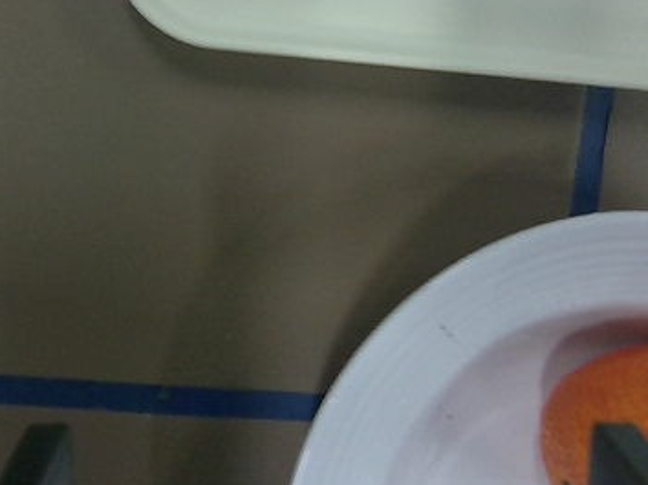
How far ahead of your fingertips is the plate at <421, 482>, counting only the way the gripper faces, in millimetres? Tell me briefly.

124 millimetres from the fingertips.

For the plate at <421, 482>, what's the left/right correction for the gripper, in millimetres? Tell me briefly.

Approximately 44 millimetres to the right.

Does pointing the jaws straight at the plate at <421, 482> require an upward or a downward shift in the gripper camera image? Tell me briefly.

Head down to aim at the plate at <421, 482>.

